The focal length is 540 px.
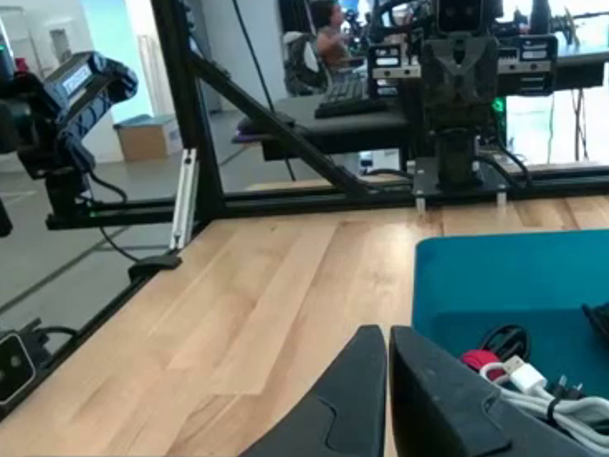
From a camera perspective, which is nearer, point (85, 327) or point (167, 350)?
point (167, 350)

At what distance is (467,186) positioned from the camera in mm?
713

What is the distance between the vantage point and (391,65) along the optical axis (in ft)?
1.82

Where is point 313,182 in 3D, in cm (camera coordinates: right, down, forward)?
(1.6, -7.1, 85.7)

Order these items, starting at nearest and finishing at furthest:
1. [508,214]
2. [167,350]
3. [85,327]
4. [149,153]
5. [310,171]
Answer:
[167,350]
[85,327]
[508,214]
[310,171]
[149,153]

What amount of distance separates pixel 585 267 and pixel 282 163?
69.6 centimetres

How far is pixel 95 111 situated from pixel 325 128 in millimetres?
409

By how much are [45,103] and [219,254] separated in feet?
1.17

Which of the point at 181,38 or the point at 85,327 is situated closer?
the point at 85,327

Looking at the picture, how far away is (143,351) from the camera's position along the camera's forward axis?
0.47m

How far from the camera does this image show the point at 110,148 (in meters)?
4.86

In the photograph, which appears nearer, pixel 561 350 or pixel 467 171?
pixel 561 350

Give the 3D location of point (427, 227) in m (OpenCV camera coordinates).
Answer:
(0.152, -0.001, 0.654)

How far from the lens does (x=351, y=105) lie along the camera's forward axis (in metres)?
1.11

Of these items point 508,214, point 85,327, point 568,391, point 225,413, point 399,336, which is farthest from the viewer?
point 508,214

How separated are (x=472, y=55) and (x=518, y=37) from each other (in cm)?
6.1

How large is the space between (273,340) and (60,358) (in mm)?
189

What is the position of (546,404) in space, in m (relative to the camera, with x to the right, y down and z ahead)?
(0.127, 0.093, 0.269)

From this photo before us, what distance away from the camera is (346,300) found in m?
0.51

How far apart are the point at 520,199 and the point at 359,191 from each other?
219mm

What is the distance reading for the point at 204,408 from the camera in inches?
15.16

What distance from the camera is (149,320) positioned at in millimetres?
529

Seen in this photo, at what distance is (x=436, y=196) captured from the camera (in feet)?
2.33
